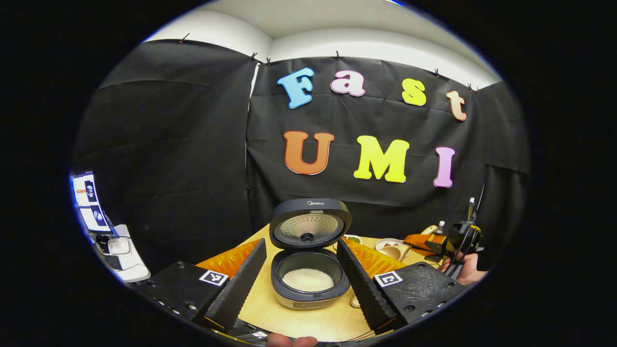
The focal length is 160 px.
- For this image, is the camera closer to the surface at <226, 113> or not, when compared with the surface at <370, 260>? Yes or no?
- no
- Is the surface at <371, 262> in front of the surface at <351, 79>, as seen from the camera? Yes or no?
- yes
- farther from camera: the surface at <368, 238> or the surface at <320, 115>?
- The surface at <320, 115>, by depth.
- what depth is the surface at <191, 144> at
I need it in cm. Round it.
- Approximately 61 centimetres.
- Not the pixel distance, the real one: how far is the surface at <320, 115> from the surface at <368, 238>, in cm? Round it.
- ~82 centimetres
